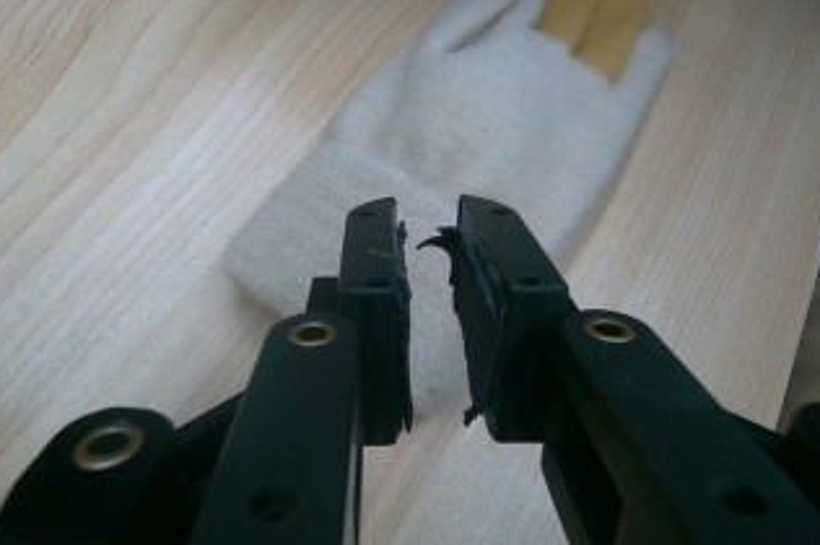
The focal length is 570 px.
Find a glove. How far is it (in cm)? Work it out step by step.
Location: (486, 118)
Edge pixels: (369, 81), (575, 248)
Size in pixels = √((575 − 369)² + (248 − 81)²) = 265 px
Physical size ≈ 8.8 cm
Depth = focal length × physical size / size in pixels = 570 × 8.8 / 265 = 18.9 cm
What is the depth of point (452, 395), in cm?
15.8
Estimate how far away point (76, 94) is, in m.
0.183
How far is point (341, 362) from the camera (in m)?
0.070
